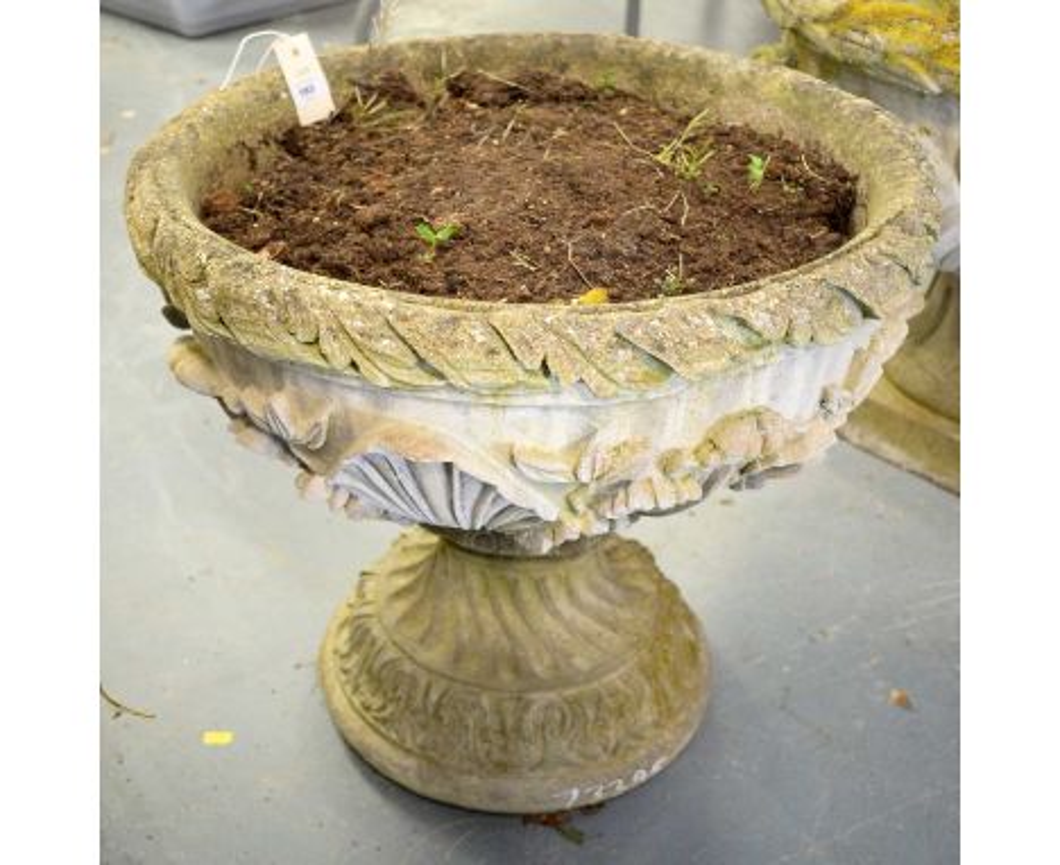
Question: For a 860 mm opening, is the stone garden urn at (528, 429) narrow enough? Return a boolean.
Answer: true

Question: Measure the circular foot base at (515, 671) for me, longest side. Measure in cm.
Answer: Best guess, 29.7 cm.

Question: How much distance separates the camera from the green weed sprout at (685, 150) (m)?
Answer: Maybe 1.291 m.

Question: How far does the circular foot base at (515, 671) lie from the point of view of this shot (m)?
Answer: It's 1.352 m away.

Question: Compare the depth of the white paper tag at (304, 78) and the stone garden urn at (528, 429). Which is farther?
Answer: I think the white paper tag.

